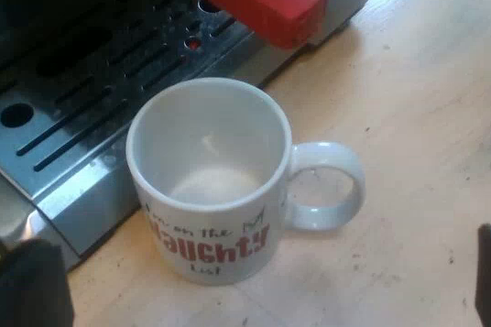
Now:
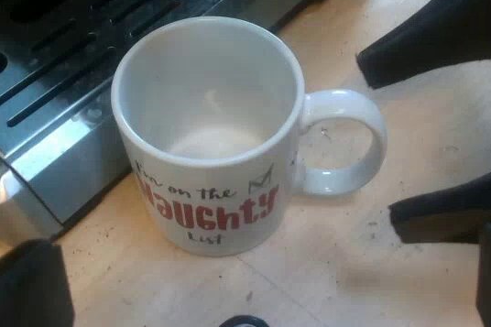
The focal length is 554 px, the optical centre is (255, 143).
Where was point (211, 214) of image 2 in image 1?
[210, 250]
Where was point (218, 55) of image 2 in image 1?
[218, 109]
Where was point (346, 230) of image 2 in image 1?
[332, 262]
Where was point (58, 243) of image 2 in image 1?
[75, 272]
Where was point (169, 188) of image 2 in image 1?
[175, 227]
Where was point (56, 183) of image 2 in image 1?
[75, 221]
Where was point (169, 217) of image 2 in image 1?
[174, 251]
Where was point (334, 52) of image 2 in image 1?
[324, 99]
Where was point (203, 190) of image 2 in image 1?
[204, 230]
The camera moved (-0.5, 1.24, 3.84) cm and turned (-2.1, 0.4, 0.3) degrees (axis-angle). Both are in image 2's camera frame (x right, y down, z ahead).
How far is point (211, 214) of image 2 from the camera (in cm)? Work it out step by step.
Same point in image 1: (210, 250)
Lens distortion: small
Corrected for the turn = (210, 250) rotated by (2.1, -0.4, -0.3) degrees = (207, 229)
Parallax in y = 229 − 214 = 15 px
Pixels from centre = 229 − 143 = 86 px
Depth = (focal length × move down − pixels from centre × move ahead) / parallax = (554 × 1.24 − 86 × 3.84) / 15 = (686.96 − 330.24) / 15 = 356.72 / 15 = 23.8 cm
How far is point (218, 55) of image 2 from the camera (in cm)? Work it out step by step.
Same point in image 1: (218, 109)
Lens distortion: small
Corrected for the turn = (218, 109) rotated by (2.1, -0.4, -0.3) degrees = (214, 89)
Parallax in y = 89 − 55 = 34 px
Pixels from centre = 89 − 143 = -54 px
Depth = (focal length × move down − pixels from centre × move ahead) / parallax = (554 × 1.24 − (-54) × 3.84) / 34 = (686.96 − (-207.36)) / 34 = 894.32 / 34 = 26.3 cm
